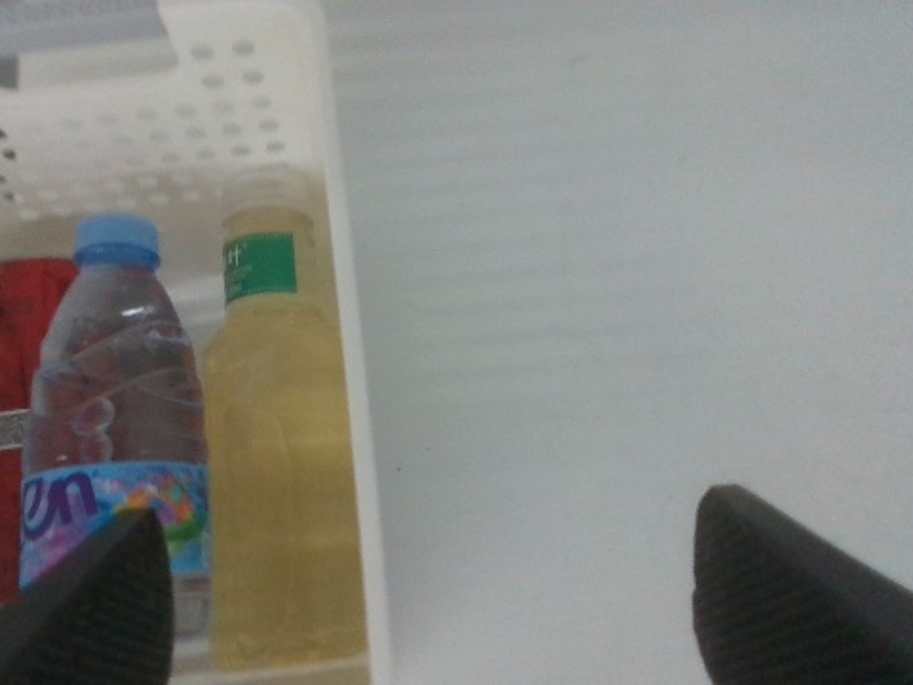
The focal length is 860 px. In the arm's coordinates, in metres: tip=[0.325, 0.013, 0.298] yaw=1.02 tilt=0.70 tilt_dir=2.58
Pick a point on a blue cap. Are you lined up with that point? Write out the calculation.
Blue cap: pixel (115, 236)
Spot straight below the gripper: (427, 618)
Offset right in the picture ≈ -0.116 m
Offset up in the picture ≈ 0.139 m
Picture right, in the arm's axes = (cos(yaw), sin(yaw)) = (cos(1.02), sin(1.02)) = (0.523, 0.852)
Picture up, in the arm's axes = (-sin(yaw), cos(yaw)) = (-0.852, 0.523)
Move = offset right × picture right + offset up × picture up = -0.116 × (0.523, 0.852) + 0.139 × (-0.852, 0.523) = (-0.179, -0.026) m
Target = tip + move = (0.325, 0.013) + (-0.179, -0.026) = (0.146, -0.013) m
Length of the move = √((-0.179)² + (-0.026)²) = 0.181 m
Lined up (within 0.02 m)? 0.181 ≥ 0.02, so no
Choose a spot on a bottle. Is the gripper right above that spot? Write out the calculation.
Bottle: pixel (115, 440)
Spot straight below the gripper: (427, 618)
Offset right in the picture ≈ -0.105 m
Offset up in the picture ≈ 0.058 m
Picture right, in the arm's axes = (cos(yaw), sin(yaw)) = (cos(1.02), sin(1.02)) = (0.523, 0.852)
Picture up, in the arm's axes = (-sin(yaw), cos(yaw)) = (-0.852, 0.523)
Move = offset right × picture right + offset up × picture up = -0.105 × (0.523, 0.852) + 0.058 × (-0.852, 0.523) = (-0.104, -0.059) m
Target = tip + move = (0.325, 0.013) + (-0.104, -0.059) = (0.221, -0.046) m
Length of the move = √((-0.104)² + (-0.059)²) = 0.120 m
Lined up (within 0.02 m)? 0.120 ≥ 0.02, so no
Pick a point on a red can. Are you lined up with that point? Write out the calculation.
Red can: pixel (25, 284)
Spot straight below the gripper: (427, 618)
Offset right in the picture ≈ -0.168 m
Offset up in the picture ≈ 0.140 m
Picture right, in the arm's axes = (cos(yaw), sin(yaw)) = (cos(1.02), sin(1.02)) = (0.523, 0.852)
Picture up, in the arm's axes = (-sin(yaw), cos(yaw)) = (-0.852, 0.523)
Move = offset right × picture right + offset up × picture up = -0.168 × (0.523, 0.852) + 0.140 × (-0.852, 0.523) = (-0.207, -0.070) m
Target = tip + move = (0.325, 0.013) + (-0.207, -0.070) = (0.118, -0.057) m
Length of the move = √((-0.207)² + (-0.070)²) = 0.219 m
Lined up (within 0.02 m)? 0.219 ≥ 0.02, so no
